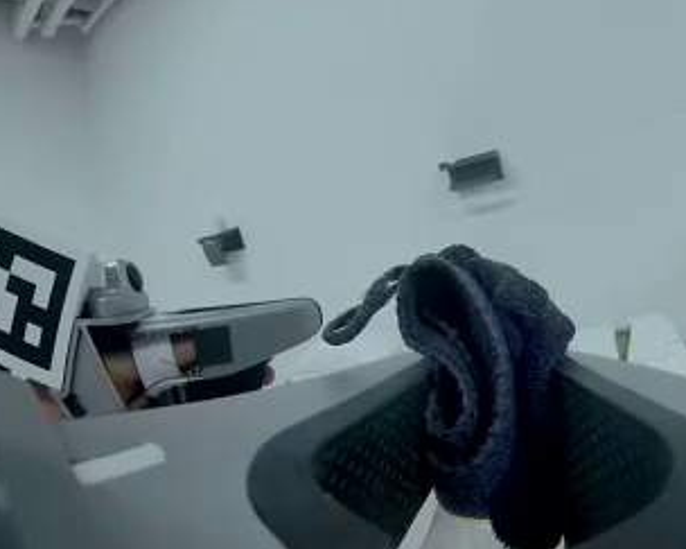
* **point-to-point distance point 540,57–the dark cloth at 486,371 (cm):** 103.0
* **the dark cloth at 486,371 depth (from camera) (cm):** 9.4
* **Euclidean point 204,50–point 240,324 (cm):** 165.3
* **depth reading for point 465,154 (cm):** 96.2
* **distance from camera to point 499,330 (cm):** 9.2
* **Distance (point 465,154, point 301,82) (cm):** 67.4
